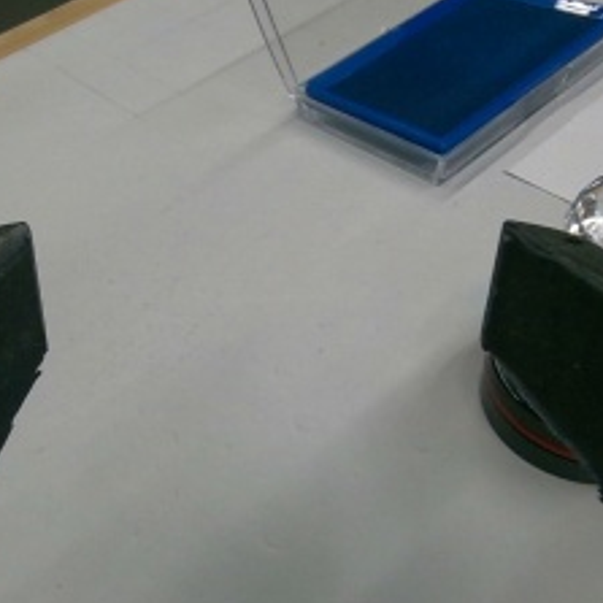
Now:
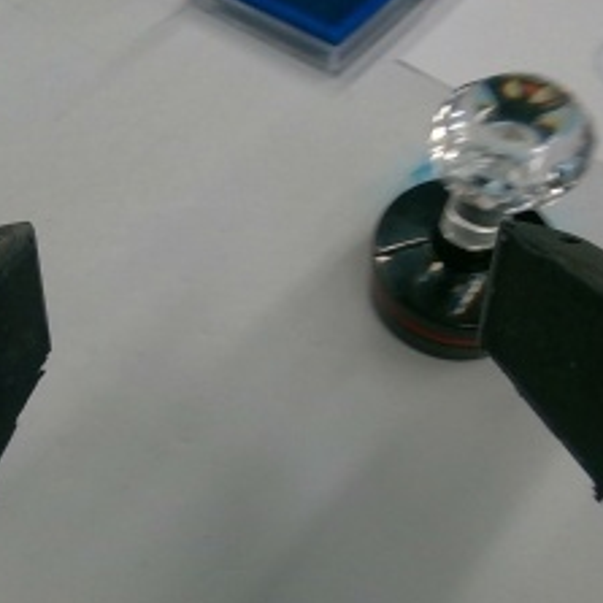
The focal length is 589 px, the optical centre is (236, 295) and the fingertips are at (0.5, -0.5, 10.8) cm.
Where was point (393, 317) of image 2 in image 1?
[508, 427]
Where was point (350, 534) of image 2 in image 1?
out of view
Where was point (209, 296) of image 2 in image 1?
[304, 390]
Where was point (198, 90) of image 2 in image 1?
[301, 192]
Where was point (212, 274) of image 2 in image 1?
[308, 369]
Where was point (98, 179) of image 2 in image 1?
[197, 270]
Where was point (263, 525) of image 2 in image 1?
out of view
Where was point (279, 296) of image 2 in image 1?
[380, 396]
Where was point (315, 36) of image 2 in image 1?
[421, 146]
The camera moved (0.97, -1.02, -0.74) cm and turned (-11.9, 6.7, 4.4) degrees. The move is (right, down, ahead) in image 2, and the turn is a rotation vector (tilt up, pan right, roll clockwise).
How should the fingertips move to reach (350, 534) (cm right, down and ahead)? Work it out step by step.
In image 1: out of view, so can't triangulate
Estimated depth: about 15.9 cm
Right of the camera = (x - centre x) * depth / focal length = (350 - 236) * 15.9 / 589 = 3.1 cm
Down from the camera = (y - centre y) * depth / focal length = (534 - 295) * 15.9 / 589 = 6.5 cm
Offset = (right, down, depth) - fingertips = (3.1, 6.5, 15.9) - (0.5, -0.5, 10.8) = (2.6, 7.0, 5.1) cm
Between the fingers? no
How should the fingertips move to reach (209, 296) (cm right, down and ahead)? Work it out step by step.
In image 1: (304, 390)
Lens distortion: small
Corrected for the turn = (304, 390) rotated by (11.9, -6.7, -4.4) degrees = (237, 264)
Disparity in y = 264 - 296 = -32 px
Pixels from centre = 264 - 295 = -31 px
Depth = (focal length * move down - pixels from centre * move ahead) / disparity = (589 * (-1.02) - (-31) * (-0.74)) / (-32) = (-600.78 - 22.94) / (-32) = -623.72 / (-32) = 19.5 cm
Right of the camera = (x - centre x) * depth / focal length = (209 - 236) * 19.5 / 589 = -0.9 cm
Down from the camera = (y - centre y) * depth / focal length = (296 - 295) * 19.5 / 589 = 0.0 cm
Offset = (right, down, depth) - fingertips = (-0.9, 0.0, 19.5) - (0.5, -0.5, 10.8) = (-1.4, 0.5, 8.7) cm
Between the fingers? no
